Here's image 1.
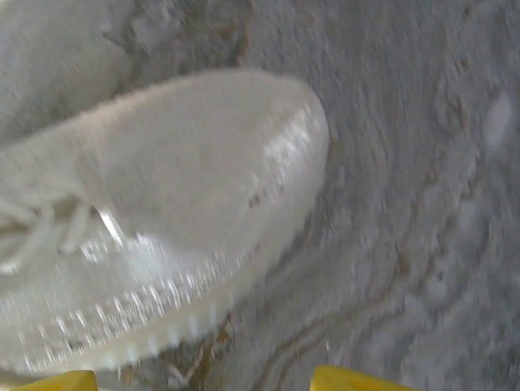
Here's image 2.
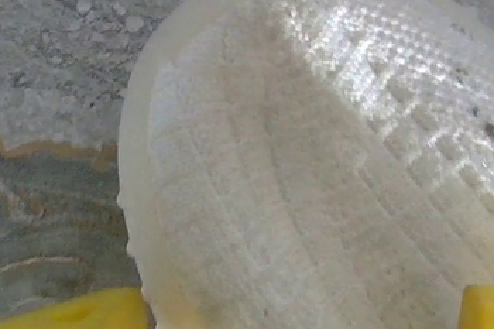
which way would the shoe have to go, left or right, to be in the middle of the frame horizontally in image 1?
Right.
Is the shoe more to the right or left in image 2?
Right.
